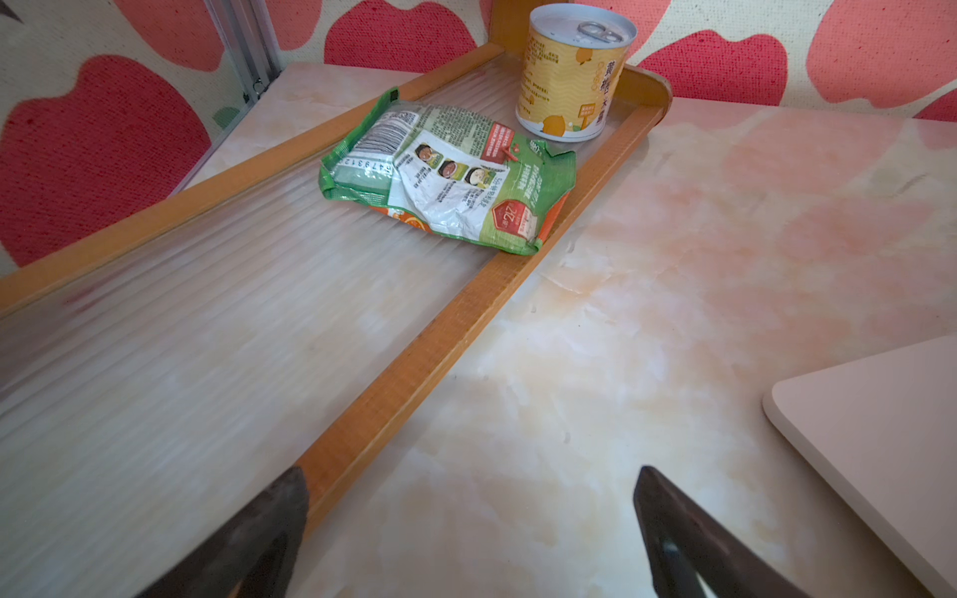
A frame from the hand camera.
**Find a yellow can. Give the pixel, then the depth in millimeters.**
(569,73), 227 mm

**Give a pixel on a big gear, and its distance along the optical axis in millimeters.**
not visible

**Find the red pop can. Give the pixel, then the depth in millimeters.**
no red pop can in this image

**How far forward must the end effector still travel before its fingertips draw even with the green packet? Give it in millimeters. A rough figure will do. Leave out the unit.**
153

